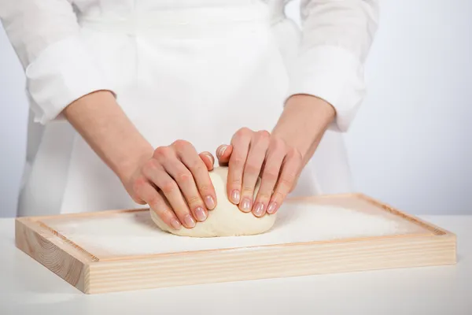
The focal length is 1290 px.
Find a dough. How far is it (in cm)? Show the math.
Location: (223, 214)
Edges: (153, 220), (276, 214)
Span in pixels = √((276 − 153)² + (220 − 214)²) = 123 px
Actual span ≈ 16.5 cm
Distance from the camera = focal length × actual span / span in pixels = 1290 × 16.5 / 123 = 173.0 cm
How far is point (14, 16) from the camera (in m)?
1.97
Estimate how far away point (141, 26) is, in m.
2.04
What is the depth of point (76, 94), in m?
1.92
